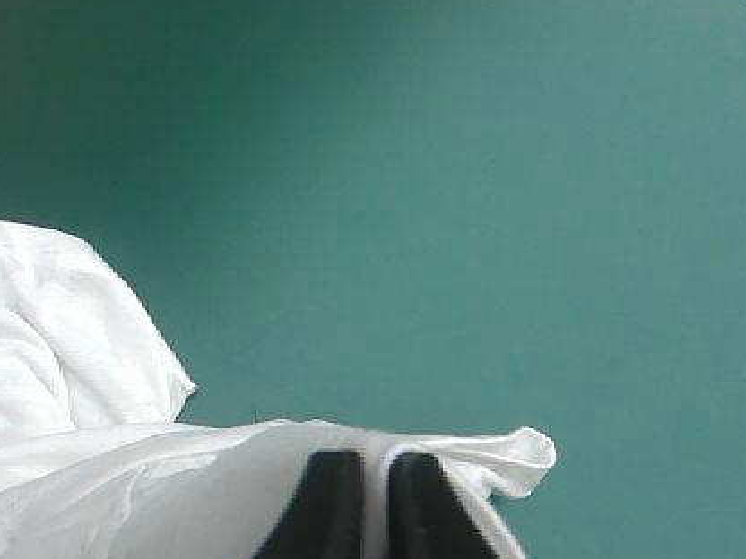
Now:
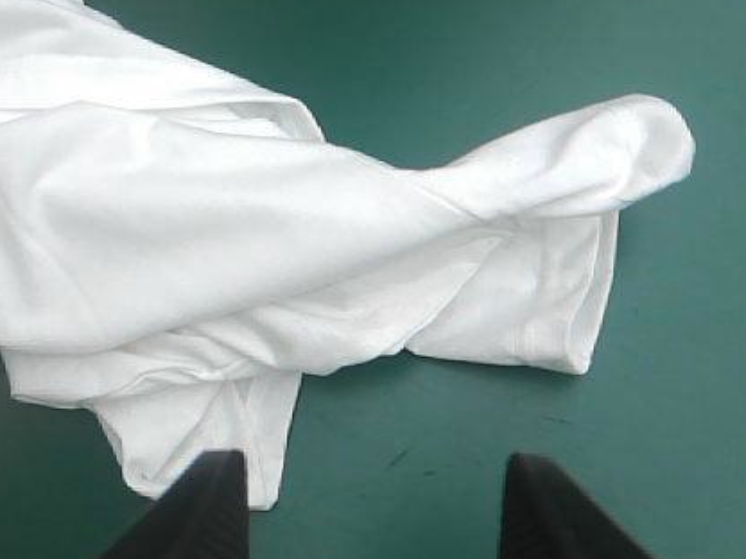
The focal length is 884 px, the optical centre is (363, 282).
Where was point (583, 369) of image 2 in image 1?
out of view
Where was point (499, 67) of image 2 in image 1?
[259, 299]
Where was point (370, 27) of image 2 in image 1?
[144, 258]
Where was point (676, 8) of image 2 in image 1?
[409, 251]
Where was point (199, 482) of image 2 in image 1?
on the gripper
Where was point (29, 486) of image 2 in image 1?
out of view
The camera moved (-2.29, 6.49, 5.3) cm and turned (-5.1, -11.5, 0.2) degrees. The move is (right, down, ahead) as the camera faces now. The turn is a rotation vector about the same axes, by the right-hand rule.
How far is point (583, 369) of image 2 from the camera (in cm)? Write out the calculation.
Match in image 1: out of view, so can't triangulate
Depth by eye ~ 35.1 cm
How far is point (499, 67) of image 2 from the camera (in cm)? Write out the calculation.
Match in image 1: (259, 299)
Lens distortion: small
Without the rotation = (259, 299) rotated by (5.1, 11.5, -0.2) degrees = (437, 220)
Parallax in y = 220 - 67 = 153 px
Pixels from centre = 220 - 282 = -62 px
Depth = (focal length * move down - pixels from centre * move ahead) / parallax = (884 * 6.49 - (-62) * 5.3) / 153 = (5737.16 - (-328.6)) / 153 = 6065.76 / 153 = 39.6 cm
